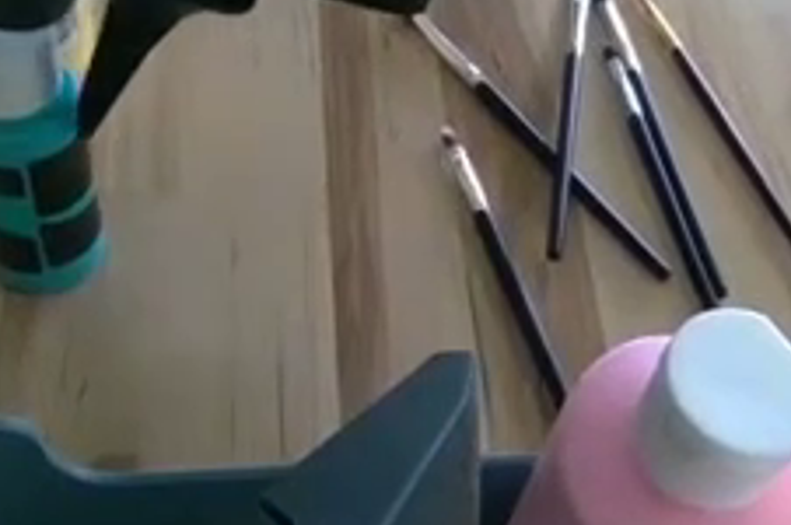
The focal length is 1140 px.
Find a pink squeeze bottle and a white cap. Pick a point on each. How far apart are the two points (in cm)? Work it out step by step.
Pink squeeze bottle: pixel (673, 498), depth ≈ 18.8 cm
White cap: pixel (729, 407), depth ≈ 17.6 cm
Offset across the image ≈ 1.9 cm
Depth offset = 18.8 − 17.6 = 1.2 cm
Distance = √(offset across the image² + depth offset²) = √(1.9² + 1.2²) = 2.2 cm
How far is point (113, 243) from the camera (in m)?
0.360
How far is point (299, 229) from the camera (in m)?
0.378
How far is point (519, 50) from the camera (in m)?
0.450
